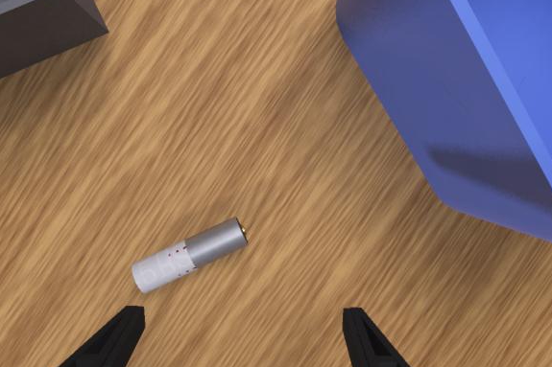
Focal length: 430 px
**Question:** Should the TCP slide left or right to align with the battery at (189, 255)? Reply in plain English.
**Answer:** Hmm, left.

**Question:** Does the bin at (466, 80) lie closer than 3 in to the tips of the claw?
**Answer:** no

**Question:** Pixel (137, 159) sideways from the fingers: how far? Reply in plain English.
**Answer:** Should be 2.0 in left.

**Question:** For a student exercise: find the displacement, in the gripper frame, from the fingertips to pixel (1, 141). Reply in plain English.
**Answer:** Approximately 4.2 in left, 2.2 in up and 1.8 in forward.

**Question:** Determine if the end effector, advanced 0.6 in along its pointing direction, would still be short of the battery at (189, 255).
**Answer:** yes

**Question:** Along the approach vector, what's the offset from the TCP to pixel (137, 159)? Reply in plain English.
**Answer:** Roughly 2.1 in.

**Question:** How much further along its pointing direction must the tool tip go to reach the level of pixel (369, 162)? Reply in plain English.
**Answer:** 2.6 in forward.

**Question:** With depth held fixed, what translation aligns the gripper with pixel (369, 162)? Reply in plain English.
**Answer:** Move 2.2 in right and 1.7 in up.

